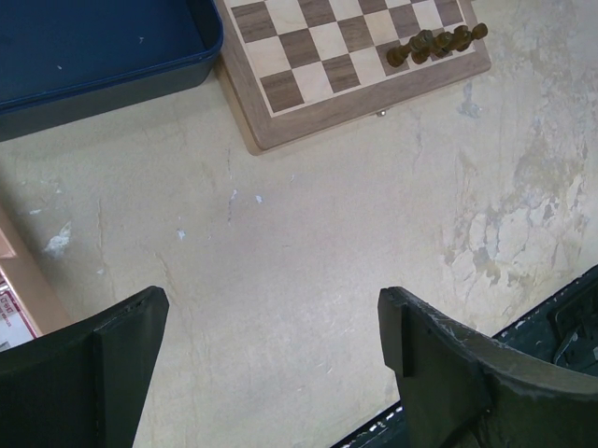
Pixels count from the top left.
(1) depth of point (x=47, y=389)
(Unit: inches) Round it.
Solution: 3 in.
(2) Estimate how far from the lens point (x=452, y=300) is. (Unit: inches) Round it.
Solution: 17 in.
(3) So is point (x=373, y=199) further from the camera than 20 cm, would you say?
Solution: Yes.
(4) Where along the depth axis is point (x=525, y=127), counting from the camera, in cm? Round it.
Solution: 49 cm.
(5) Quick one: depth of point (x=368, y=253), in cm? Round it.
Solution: 39 cm.
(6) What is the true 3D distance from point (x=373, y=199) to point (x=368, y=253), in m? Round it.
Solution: 0.05 m.
